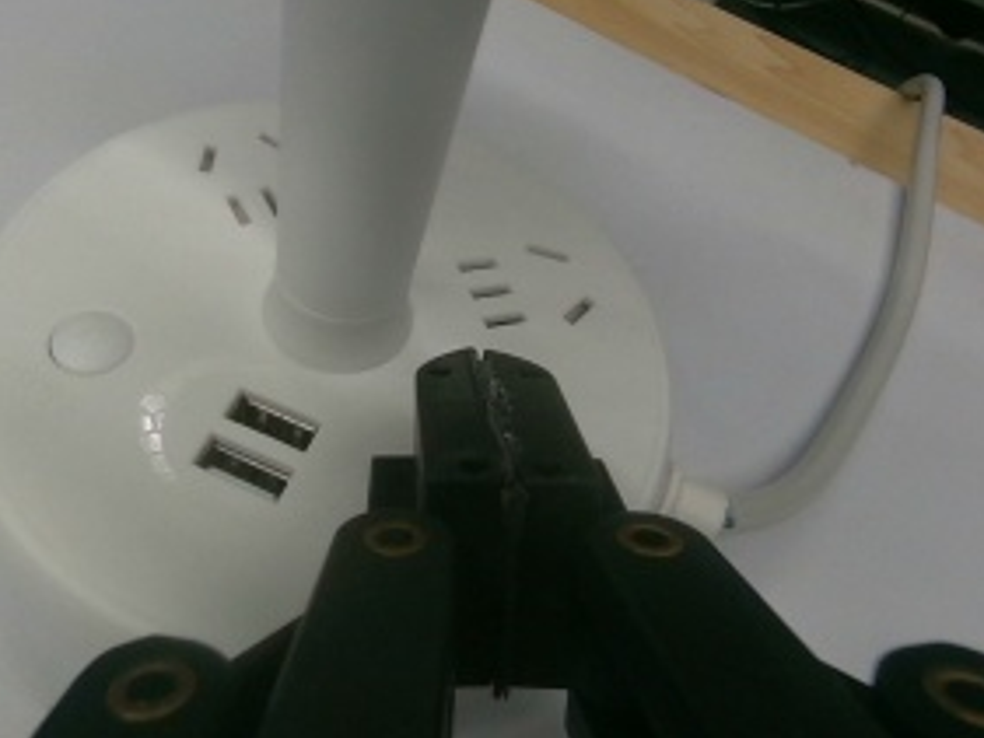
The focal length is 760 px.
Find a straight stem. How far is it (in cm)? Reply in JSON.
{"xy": [369, 134], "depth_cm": 8.7}
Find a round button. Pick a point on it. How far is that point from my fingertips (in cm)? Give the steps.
Where the fingertips would meet: pixel (461, 425), depth ≈ 11.2 cm
Round button: pixel (92, 341), depth ≈ 11.6 cm
Ahead = object depth - fingertip depth = 11.6 - 11.2 = 0.4 cm
Right of the fingertips ≈ -5.6 cm
Down from the fingertips ≈ -1.3 cm
Distance = sqrt(ahead^2 + right^2 + down^2) = sqrt(0.4^2 + (-5.6)^2 + (-1.3)^2) = 5.8 cm
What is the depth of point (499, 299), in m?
0.13
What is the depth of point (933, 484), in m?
0.17
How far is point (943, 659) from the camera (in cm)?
5.8
